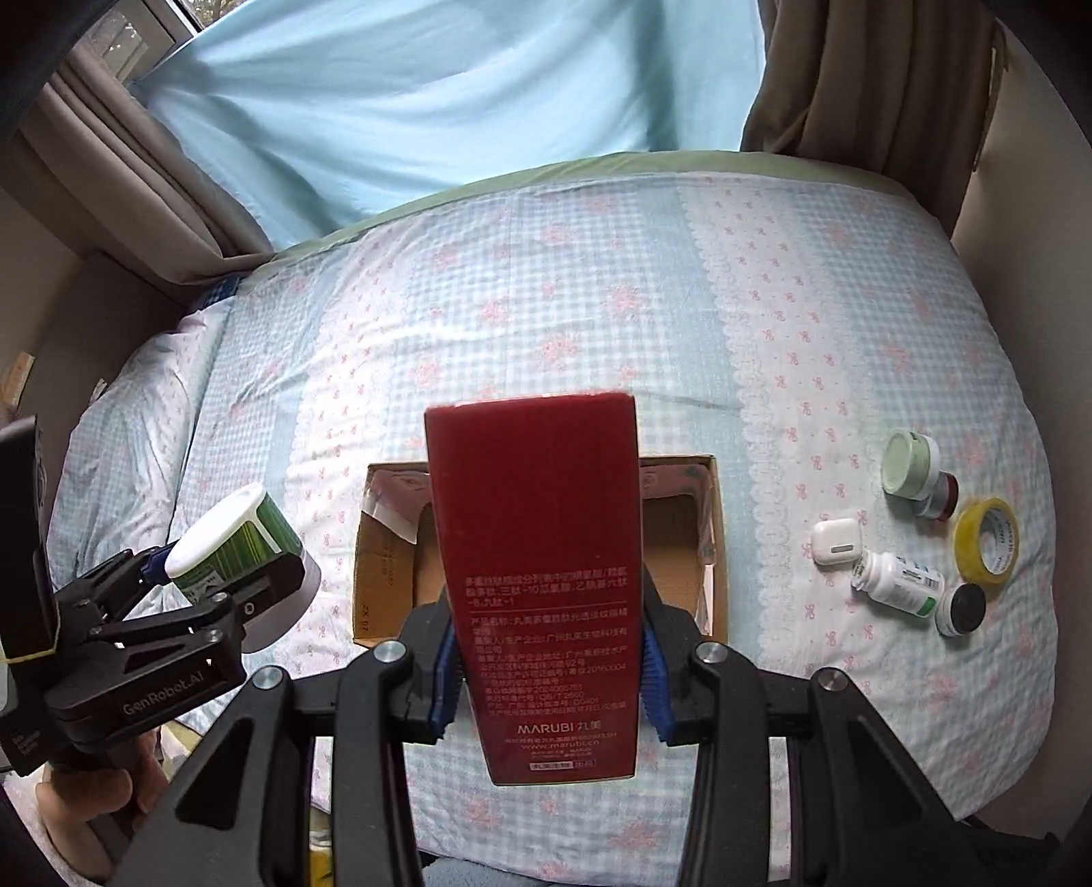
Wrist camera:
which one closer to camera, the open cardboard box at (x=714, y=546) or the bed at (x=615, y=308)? The open cardboard box is closer.
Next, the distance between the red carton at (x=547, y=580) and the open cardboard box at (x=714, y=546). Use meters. roughly 0.251 meters
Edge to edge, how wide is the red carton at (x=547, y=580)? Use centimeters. I'd put it at 4.0 centimeters.
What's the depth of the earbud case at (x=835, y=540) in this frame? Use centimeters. Roughly 33.2 centimeters from the viewpoint.
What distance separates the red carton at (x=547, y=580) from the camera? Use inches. Close to 3.2 inches.
